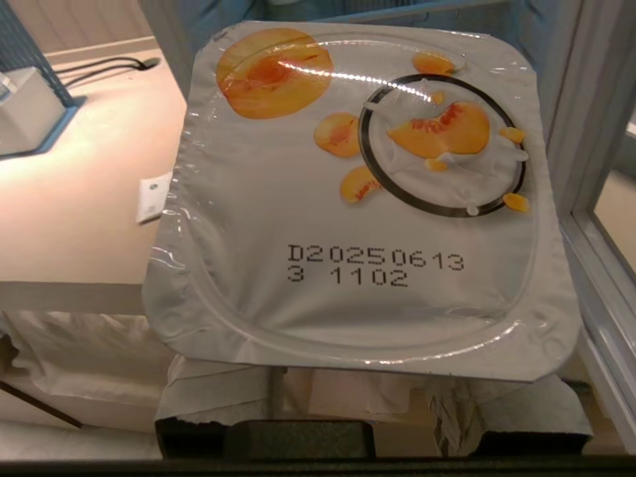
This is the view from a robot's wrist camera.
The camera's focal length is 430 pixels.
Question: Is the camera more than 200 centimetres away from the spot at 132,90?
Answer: no

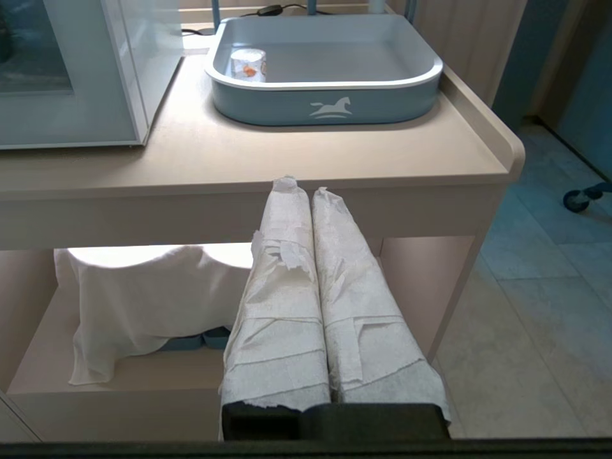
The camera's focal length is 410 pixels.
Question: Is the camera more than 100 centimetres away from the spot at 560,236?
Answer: yes

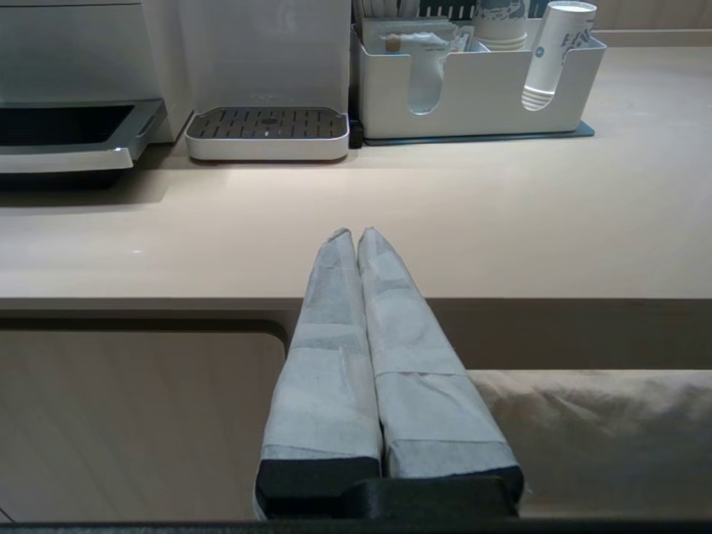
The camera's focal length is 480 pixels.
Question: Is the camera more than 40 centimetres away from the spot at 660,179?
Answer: yes

